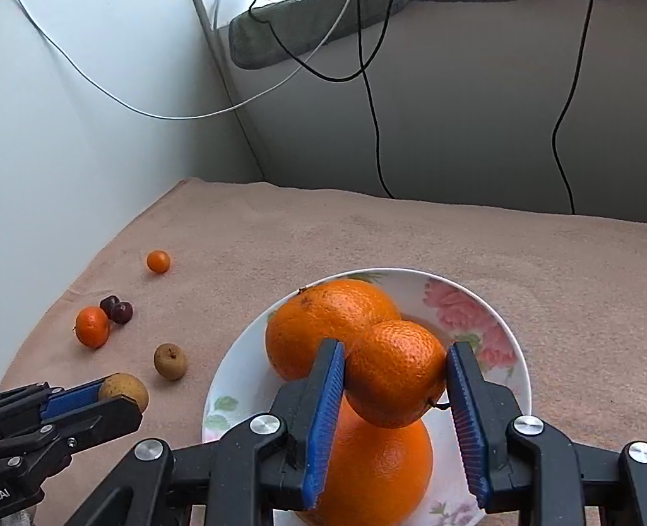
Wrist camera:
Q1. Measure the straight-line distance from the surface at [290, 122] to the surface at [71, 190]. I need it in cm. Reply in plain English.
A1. Roughly 33.0 cm in a straight line.

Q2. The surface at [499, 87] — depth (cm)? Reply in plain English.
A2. Approximately 34.3 cm.

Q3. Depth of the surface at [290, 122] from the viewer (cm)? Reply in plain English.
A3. Around 55.7 cm.

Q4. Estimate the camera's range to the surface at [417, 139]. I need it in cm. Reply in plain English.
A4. Close to 44.4 cm.

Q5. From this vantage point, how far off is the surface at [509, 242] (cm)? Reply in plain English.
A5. About 27.0 cm from the camera.

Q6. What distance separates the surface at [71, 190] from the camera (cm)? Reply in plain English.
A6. Close to 42.1 cm.

